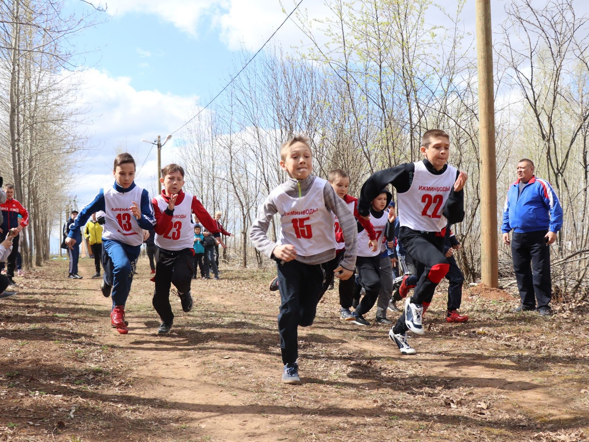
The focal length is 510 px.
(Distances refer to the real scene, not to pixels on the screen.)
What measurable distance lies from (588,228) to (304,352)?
18.0ft

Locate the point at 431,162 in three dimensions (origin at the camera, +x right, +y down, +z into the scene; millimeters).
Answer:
(1380, -587, 5131)

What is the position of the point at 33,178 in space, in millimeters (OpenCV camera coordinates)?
(-12274, -1979, 23907)

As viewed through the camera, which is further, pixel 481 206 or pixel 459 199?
pixel 481 206

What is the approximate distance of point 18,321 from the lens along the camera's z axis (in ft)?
22.7

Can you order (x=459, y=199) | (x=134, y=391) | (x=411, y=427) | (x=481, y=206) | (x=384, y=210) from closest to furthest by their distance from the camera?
(x=411, y=427) < (x=134, y=391) < (x=459, y=199) < (x=384, y=210) < (x=481, y=206)

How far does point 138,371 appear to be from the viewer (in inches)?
183

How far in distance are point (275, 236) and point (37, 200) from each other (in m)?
14.9

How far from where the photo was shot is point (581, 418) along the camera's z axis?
3.48m

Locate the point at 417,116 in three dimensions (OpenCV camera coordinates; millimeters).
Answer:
(2664, -2257, 11026)

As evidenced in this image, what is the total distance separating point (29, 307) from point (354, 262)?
6.42m

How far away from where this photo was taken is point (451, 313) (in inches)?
289

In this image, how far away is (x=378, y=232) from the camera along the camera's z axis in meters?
7.16

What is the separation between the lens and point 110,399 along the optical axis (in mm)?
3817

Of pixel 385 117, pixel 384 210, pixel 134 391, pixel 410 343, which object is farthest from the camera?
pixel 385 117

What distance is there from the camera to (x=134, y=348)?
18.6ft

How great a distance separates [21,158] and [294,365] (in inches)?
870

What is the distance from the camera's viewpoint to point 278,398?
3.88 m

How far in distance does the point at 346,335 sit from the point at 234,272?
1352 cm

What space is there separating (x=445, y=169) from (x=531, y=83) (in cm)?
441

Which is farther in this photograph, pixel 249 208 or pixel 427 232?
pixel 249 208

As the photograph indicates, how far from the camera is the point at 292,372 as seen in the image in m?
4.33

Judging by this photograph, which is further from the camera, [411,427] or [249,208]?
[249,208]
